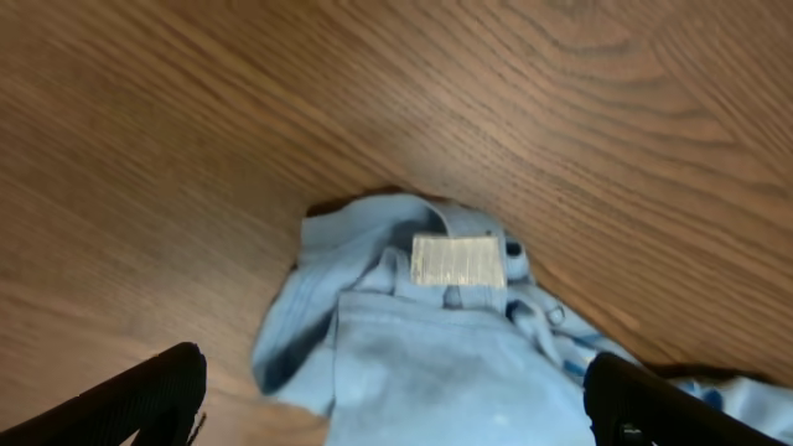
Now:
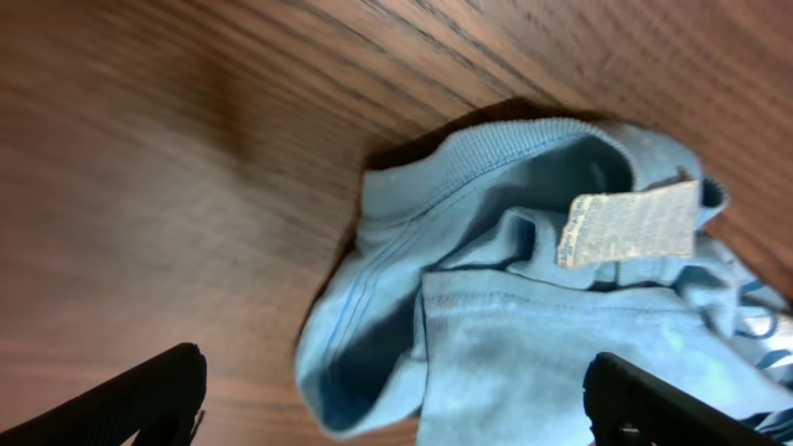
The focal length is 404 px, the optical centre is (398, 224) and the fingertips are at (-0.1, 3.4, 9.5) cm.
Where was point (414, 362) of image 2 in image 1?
[325, 346]
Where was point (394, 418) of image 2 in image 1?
[310, 393]
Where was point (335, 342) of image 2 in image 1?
[281, 338]
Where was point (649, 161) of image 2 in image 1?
[461, 223]
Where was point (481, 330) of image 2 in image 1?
[375, 334]
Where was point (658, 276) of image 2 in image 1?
[491, 304]
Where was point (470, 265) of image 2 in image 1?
[366, 287]
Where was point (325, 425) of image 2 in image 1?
[262, 394]
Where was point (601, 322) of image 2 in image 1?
[456, 336]
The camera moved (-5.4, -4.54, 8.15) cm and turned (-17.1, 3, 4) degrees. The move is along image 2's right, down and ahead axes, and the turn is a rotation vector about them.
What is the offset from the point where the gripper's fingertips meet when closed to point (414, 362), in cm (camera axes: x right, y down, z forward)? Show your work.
In image 1: (325, 346)
Lens distortion: small
With the camera's turn undone = (325, 346) rotated by (17.1, -3, -4) degrees = (311, 228)
Shift in y = 228 - 362 = -134 px
Pixels from centre = 228 - 224 = 4 px
Depth = (focal length · move down - pixels from centre · move ahead) / shift = (404 · (-4.54) - 4 · 8.15) / (-134) = (-1834.16 - 32.6) / (-134) = -1866.76 / (-134) = 13.9 cm
Right of the camera = (x - centre x) · depth / focal length = (414 - 398) · 13.9 / 404 = 0.6 cm
Down from the camera = (y - centre y) · depth / focal length = (362 - 224) · 13.9 / 404 = 4.7 cm
From the fingertips = (right, down, depth) - fingertips = (0.6, 4.7, 13.9) - (-0.1, 3.4, 9.5) = (0.7, 1.3, 4.4) cm
Would the fingertips close on that exact spot? no
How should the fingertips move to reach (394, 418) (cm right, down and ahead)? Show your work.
In image 1: (310, 393)
Lens distortion: small
With the camera's turn undone = (310, 393) rotated by (17.1, -3, -4) degrees = (302, 271)
Shift in y = 271 - 418 = -147 px
Pixels from centre = 271 - 224 = 47 px
Depth = (focal length · move down - pixels from centre · move ahead) / shift = (404 · (-4.54) - 47 · 8.15) / (-147) = (-1834.16 - 383.05) / (-147) = -2217.21 / (-147) = 15.1 cm
Right of the camera = (x - centre x) · depth / focal length = (394 - 398) · 15.1 / 404 = -0.1 cm
Down from the camera = (y - centre y) · depth / focal length = (418 - 224) · 15.1 / 404 = 7.3 cm
From the fingertips = (right, down, depth) - fingertips = (-0.1, 7.3, 15.1) - (-0.1, 3.4, 9.5) = (0.0, 3.9, 5.6) cm
Would the fingertips close on that exact spot? no
